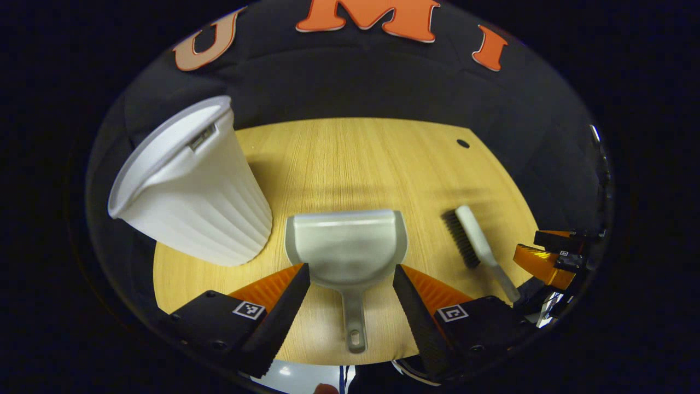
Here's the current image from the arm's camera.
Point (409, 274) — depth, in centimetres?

11.6

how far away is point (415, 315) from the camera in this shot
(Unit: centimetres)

7.4

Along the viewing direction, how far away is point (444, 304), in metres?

0.071

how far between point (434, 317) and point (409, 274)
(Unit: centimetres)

5.6

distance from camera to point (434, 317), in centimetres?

6.1

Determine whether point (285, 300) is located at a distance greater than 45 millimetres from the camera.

Yes.

